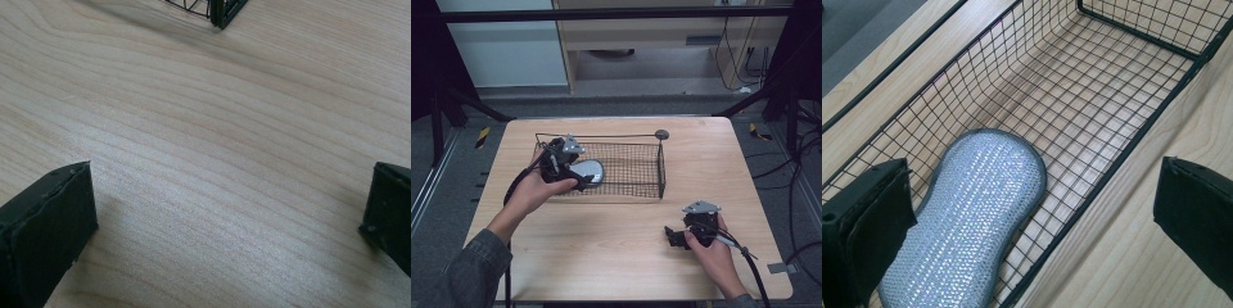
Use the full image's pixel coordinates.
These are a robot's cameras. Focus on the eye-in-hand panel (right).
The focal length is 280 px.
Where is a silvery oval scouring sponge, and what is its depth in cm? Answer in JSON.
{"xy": [971, 217], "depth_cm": 22.4}
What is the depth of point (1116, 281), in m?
0.201
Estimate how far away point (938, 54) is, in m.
0.333
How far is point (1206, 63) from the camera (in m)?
0.251
